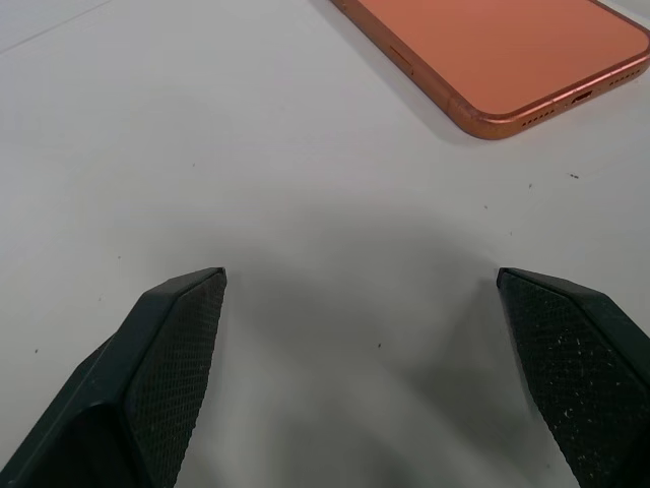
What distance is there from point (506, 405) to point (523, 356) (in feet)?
0.038

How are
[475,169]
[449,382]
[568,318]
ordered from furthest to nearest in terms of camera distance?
[475,169] → [449,382] → [568,318]

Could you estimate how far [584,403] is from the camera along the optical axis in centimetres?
6.7

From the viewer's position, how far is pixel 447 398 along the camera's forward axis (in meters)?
0.091

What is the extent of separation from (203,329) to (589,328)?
74 mm

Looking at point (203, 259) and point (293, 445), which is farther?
point (203, 259)

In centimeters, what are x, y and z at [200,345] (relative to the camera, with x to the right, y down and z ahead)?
(-2.7, 2.2, 8.5)

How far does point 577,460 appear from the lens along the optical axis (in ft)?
0.225

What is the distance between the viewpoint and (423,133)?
0.436 feet

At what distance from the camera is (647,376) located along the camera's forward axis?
57mm

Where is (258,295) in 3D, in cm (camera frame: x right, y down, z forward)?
(-1.8, 1.4, 10.8)

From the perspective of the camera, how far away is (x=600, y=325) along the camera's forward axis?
0.066 meters

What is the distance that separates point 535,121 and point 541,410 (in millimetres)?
92

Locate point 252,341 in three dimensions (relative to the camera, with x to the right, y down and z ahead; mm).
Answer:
(-19, 25, 102)

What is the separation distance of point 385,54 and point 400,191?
72 mm

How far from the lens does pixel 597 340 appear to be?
65 millimetres

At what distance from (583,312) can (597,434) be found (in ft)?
0.065

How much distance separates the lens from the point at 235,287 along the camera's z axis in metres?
0.110

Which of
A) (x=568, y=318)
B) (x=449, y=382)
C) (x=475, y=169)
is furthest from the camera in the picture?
(x=475, y=169)

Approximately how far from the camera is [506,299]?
0.320 ft

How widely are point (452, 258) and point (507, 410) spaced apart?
0.128 feet

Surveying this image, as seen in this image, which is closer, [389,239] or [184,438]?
[184,438]

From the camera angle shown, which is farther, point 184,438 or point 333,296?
point 333,296
